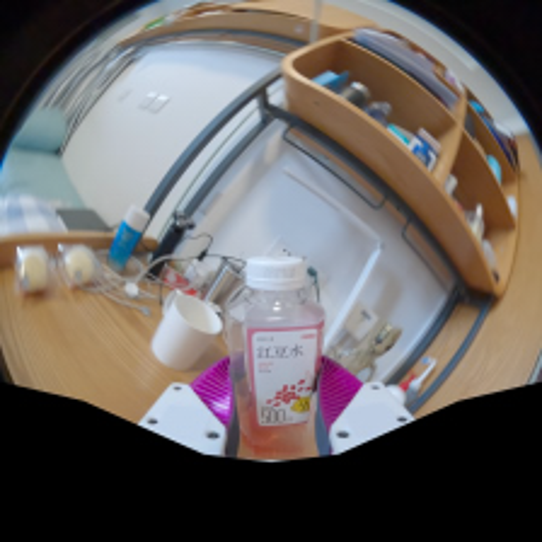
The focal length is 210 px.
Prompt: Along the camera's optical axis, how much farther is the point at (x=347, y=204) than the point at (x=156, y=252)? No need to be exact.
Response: 16 cm

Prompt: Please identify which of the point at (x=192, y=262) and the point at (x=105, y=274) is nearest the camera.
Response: The point at (x=105, y=274)

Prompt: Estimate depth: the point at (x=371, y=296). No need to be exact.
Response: 57 cm

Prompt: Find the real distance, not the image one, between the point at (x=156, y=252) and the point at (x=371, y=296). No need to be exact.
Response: 57 cm

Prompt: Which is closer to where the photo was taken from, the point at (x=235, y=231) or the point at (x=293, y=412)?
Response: The point at (x=293, y=412)

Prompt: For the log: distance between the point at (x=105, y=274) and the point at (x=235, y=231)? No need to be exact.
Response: 37 cm

